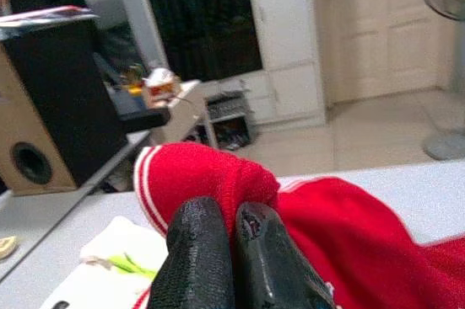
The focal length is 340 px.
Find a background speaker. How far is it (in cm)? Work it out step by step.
Pixel: (32, 98)
Endpoints: (7, 40), (58, 190)
Span in the image = sqrt((58 - 7)^2 + (190 - 40)^2) = 158 px
Physical span: about 33.2 cm
Depth = focal length * physical span / span in the image = 340 * 33.2 / 158 = 71.4 cm
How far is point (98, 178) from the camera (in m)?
0.818
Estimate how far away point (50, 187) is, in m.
0.809
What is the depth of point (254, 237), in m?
0.072
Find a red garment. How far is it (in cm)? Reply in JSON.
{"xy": [400, 291], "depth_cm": 17.0}
